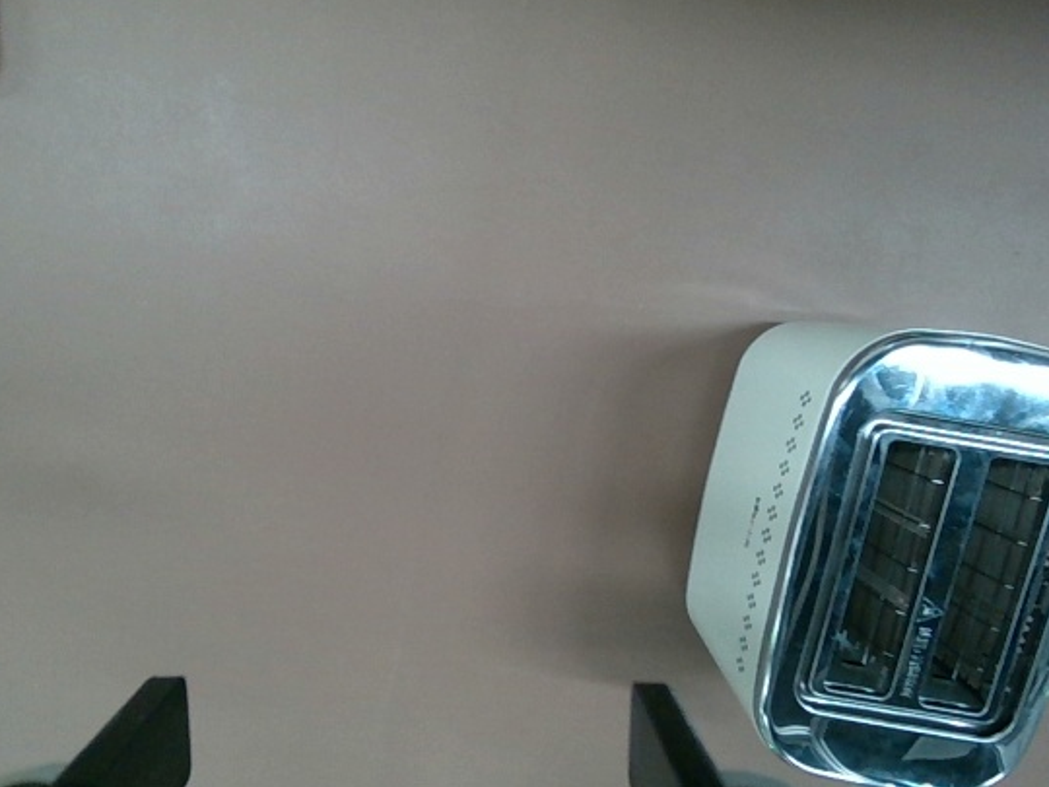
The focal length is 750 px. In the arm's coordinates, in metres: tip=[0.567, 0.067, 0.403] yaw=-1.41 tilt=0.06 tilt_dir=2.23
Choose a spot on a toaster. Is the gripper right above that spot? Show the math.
Toaster: at (880, 595)
Spot straight below the gripper: (472, 427)
Gap right in the image: about 0.234 m
Gap up in the image: about -0.076 m
Image right, in the arm's axes = (cos(yaw), sin(yaw)) = (cos(-1.41), sin(-1.41)) = (0.160, -0.987)
Image up, in the arm's axes = (-sin(yaw), cos(yaw)) = (0.987, 0.160)
Move = gap right * image right + gap up * image up = 0.234 * (0.160, -0.987) + (-0.076) * (0.987, 0.160) = (-0.038, -0.243) m
Goal = tip + move = (0.567, 0.067) + (-0.038, -0.243) = (0.529, -0.176) m
Length of the move = sqrt((-0.038)^2 + (-0.243)^2) = 0.246 m
Lined up (within 0.02 m)? 0.246 >= 0.02, so no
